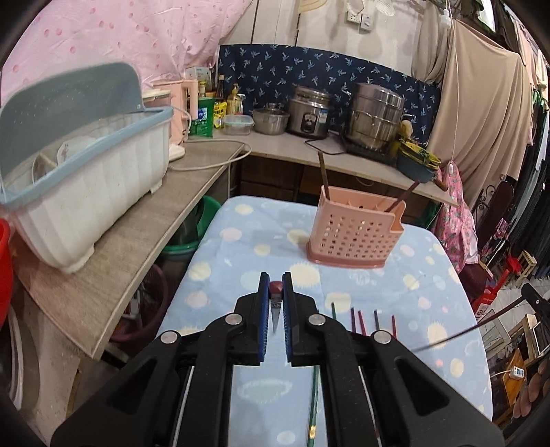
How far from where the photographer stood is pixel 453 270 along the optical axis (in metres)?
0.436

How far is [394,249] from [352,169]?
415 millimetres

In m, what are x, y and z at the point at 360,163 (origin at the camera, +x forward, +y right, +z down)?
(0.862, 0.376, -0.264)

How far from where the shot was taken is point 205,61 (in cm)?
93.4

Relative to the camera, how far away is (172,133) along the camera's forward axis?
2.014 ft

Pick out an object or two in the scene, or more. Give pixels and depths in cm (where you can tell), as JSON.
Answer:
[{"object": "white dish rack", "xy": [86, 199]}, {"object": "rice cooker", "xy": [309, 113], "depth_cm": 93.2}, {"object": "steel steamer pot", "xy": [376, 113], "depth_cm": 79.9}]

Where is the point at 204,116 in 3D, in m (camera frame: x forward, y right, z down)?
(0.742, -0.287, -0.428)

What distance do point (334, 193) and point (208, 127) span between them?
65.1 centimetres

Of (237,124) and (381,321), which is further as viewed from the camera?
(237,124)

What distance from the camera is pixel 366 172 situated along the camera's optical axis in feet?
2.608

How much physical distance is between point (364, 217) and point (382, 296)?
0.553 feet

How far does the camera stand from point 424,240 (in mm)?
529

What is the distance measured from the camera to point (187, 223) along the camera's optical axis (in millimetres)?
690

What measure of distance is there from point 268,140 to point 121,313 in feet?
2.868

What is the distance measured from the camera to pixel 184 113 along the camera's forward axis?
25.12 inches

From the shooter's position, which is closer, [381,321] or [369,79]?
[381,321]

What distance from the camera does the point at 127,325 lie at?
17.16 inches
